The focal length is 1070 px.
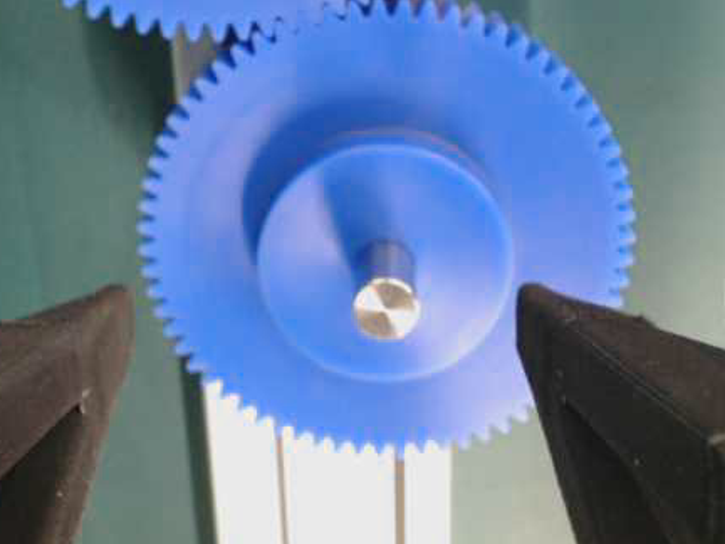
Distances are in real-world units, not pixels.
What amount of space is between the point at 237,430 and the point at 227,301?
0.172ft

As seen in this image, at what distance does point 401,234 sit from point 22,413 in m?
0.099

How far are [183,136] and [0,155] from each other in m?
0.077

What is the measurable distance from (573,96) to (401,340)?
0.192 ft

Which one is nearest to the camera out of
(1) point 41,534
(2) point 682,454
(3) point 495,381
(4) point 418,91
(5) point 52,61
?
(2) point 682,454

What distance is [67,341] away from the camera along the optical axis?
136 millimetres

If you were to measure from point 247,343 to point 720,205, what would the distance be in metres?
0.127

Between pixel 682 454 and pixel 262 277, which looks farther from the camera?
pixel 262 277

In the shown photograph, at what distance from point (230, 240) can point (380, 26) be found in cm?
5.3

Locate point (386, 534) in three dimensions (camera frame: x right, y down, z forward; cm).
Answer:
(0.6, 6.8, 27.7)

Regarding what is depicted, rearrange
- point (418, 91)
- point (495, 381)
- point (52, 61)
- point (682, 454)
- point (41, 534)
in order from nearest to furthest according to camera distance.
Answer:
point (682, 454), point (41, 534), point (418, 91), point (495, 381), point (52, 61)

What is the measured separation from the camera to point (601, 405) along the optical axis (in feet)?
0.413

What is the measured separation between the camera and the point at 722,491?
0.310 feet

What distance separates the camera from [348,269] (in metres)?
0.209

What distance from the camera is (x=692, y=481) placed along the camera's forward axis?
101mm

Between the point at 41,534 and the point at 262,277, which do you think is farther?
the point at 262,277

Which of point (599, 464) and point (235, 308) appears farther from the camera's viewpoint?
point (235, 308)

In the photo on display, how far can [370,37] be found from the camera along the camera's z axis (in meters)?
0.201

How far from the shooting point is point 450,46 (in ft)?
0.660

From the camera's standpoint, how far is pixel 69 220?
0.271 meters

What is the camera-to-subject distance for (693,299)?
28.0 cm

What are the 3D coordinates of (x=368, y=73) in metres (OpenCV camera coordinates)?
(0.001, -0.038, 0.203)

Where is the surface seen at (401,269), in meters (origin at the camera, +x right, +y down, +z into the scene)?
(0.007, 0.000, 0.198)
